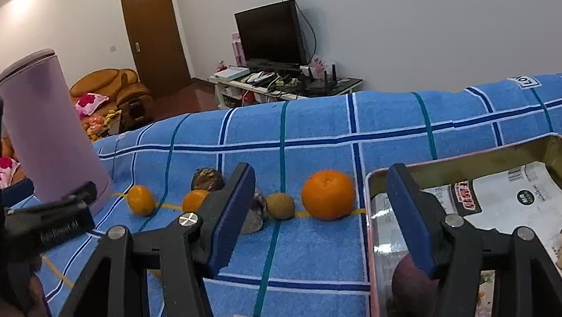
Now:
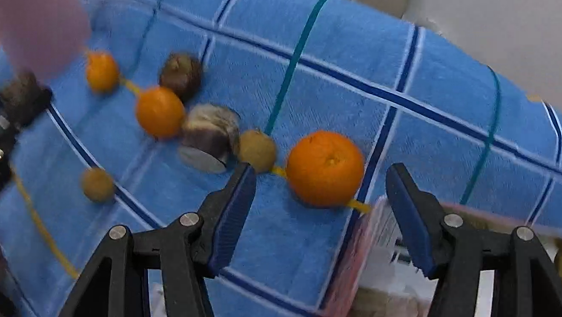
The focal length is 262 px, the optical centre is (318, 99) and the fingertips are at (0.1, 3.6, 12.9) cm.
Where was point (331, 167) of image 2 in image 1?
[329, 184]
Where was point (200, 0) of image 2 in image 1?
[202, 134]
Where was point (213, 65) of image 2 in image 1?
[228, 170]
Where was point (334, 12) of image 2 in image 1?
[295, 108]
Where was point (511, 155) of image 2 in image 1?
[450, 128]
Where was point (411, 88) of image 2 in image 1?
[360, 127]
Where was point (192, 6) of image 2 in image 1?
[198, 139]
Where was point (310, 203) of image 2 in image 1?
[328, 218]
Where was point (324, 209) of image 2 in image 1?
[340, 219]
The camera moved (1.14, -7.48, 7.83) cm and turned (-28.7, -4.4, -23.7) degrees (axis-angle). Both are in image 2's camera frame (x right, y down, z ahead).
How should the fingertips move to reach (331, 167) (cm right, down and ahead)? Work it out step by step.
In image 1: (329, 184)
Lens distortion: small
With the camera's turn undone = (329, 184) rotated by (28.7, 4.4, 23.7) degrees = (341, 55)
Shift in y = 55 - 167 = -112 px
Pixels from centre = 55 - 99 = -44 px
Depth = (focal length · move down - pixels from centre · move ahead) / shift = (262 · (-7.48) - (-44) · 7.83) / (-112) = (-1959.76 - (-344.52)) / (-112) = -1615.24 / (-112) = 14.4 cm
Right of the camera = (x - centre x) · depth / focal length = (331 - 318) · 14.4 / 262 = 0.7 cm
Down from the camera = (y - centre y) · depth / focal length = (167 - 99) · 14.4 / 262 = 3.7 cm
Offset = (right, down, depth) - fingertips = (0.7, 3.7, 14.4) - (0.1, 3.6, 12.9) = (0.6, 0.1, 1.5) cm
If I closed now, would that point be between the fingertips? maybe
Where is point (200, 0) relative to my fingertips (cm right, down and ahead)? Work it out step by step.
In image 1: (202, 134)
Lens distortion: too large to triangulate
Estimated depth ≈ 21.3 cm
Right of the camera ≈ -11.0 cm
Down from the camera ≈ -9.2 cm
Offset = (right, down, depth) - fingertips = (-11.0, -9.2, 21.3) - (0.1, 3.6, 12.9) = (-11.1, -12.8, 8.4) cm
If I closed now, would that point be between the fingertips? no
